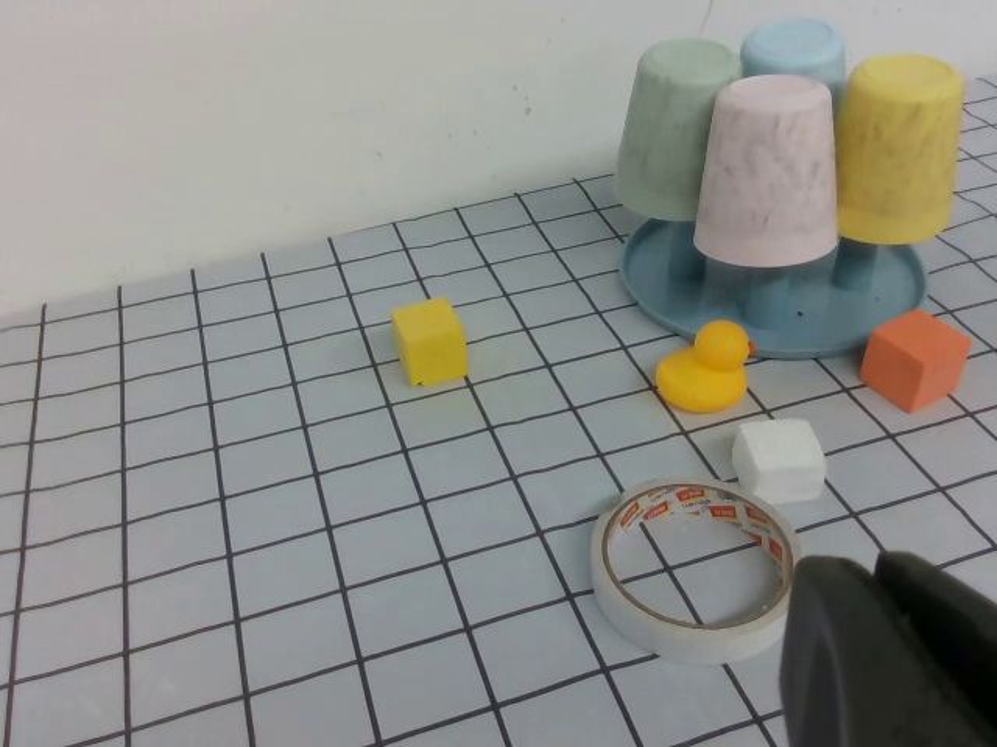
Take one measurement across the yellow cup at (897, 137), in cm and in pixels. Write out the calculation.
True size: about 10.2 cm
Edges: (887, 243), (905, 54)
Apparent size = sqrt((905 - 887)^2 + (243 - 54)^2) = 190 px
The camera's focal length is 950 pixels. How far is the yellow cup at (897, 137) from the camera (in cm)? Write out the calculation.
Distance = focal length * true size / apparent size = 950 * 10.2 / 190 = 51.0 cm
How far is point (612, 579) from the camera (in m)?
0.410
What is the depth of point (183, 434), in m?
0.526
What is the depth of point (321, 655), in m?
0.408
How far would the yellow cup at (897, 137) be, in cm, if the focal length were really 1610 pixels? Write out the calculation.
Distance = focal length * true size / apparent size = 1610 * 10.2 / 190 = 86.4 cm
